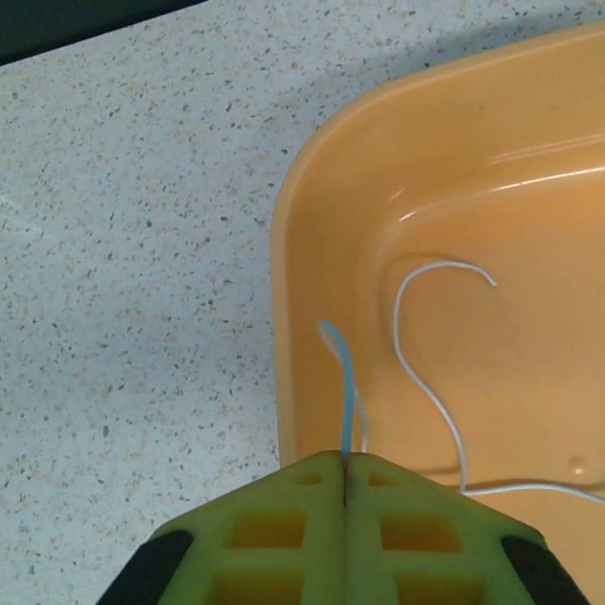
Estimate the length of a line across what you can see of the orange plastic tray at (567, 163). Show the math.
True size ~ 14.1 cm
Opposite edges: (507, 47), (507, 479)
Size in the image = 479 - 47 = 432 px
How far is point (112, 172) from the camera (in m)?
0.273
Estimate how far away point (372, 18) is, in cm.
24.7
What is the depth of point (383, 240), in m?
0.198
